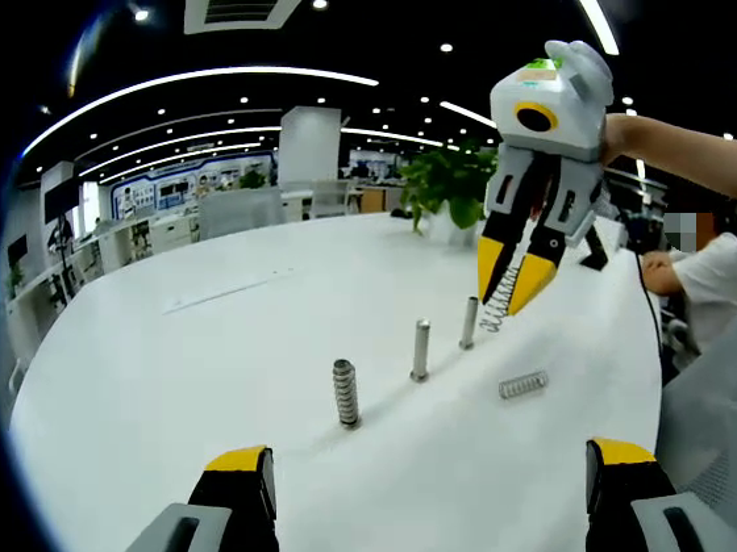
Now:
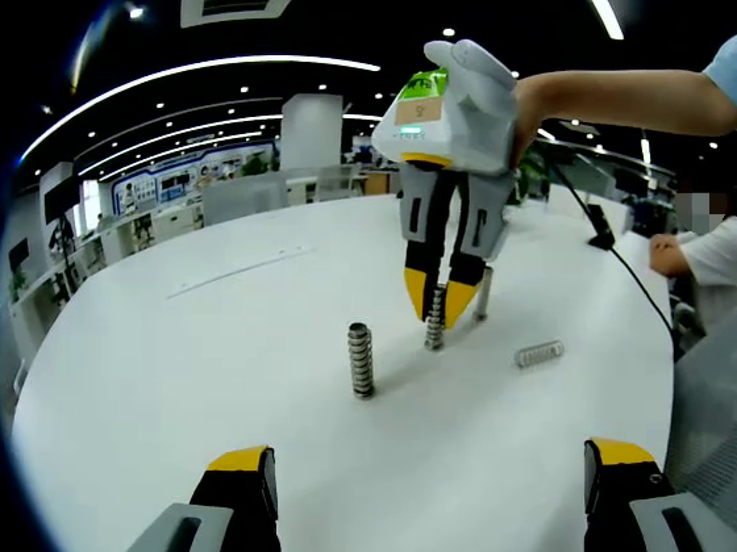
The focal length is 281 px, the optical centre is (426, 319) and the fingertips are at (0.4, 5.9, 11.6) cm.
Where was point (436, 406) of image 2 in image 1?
[418, 438]
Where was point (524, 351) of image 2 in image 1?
[507, 383]
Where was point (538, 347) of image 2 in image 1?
[522, 379]
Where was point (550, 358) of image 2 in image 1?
[534, 389]
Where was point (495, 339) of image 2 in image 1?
[480, 369]
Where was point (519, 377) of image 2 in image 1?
[503, 408]
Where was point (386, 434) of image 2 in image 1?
[373, 461]
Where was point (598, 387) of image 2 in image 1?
[581, 416]
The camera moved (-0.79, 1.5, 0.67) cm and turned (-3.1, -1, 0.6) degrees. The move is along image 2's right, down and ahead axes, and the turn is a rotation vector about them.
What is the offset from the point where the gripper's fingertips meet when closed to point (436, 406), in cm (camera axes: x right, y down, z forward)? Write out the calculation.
Same point in image 1: (418, 438)
Lens distortion: too large to triangulate
Depth: about 19.8 cm
Right of the camera: about 0.7 cm
Down from the camera: about 6.4 cm
Offset = (right, down, depth) - fingertips = (0.7, 6.4, 19.8) - (0.4, 5.9, 11.6) = (0.3, 0.5, 8.2) cm
If I closed now, would that point be between the fingertips? no
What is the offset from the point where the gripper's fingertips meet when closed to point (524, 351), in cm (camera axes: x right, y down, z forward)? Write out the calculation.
Same point in image 1: (507, 383)
Lens distortion: small
Without the rotation = (507, 383) rotated by (3.1, 1, -0.6) degrees = (512, 367)
Disparity in y = 367 - 351 = 16 px
Pixels from centre = 367 - 319 = 48 px
Depth = (focal length * move down - pixels from centre * move ahead) / disparity = (281 * 1.5 - 48 * 0.67) / 16 = (421.5 - 32.16) / 16 = 389.34 / 16 = 24.3 cm
Right of the camera: about 9.0 cm
Down from the camera: about 2.9 cm
Offset = (right, down, depth) - fingertips = (9.0, 2.9, 24.3) - (0.4, 5.9, 11.6) = (8.6, -3.0, 12.7) cm
If I closed now, would that point be between the fingertips? no
